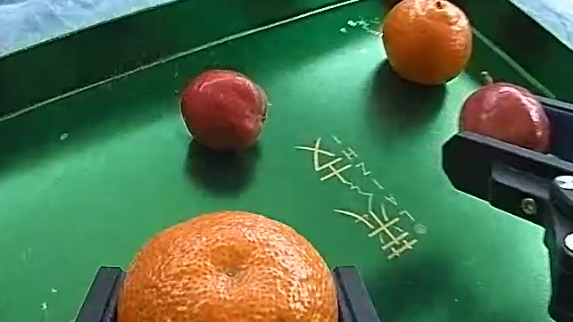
the small red fruit seen at <221, 108> - width (centimeters):
3.3
real distance the small red fruit seen at <221, 108> to the green tray seen at <53, 156> (centimeters):
7.3
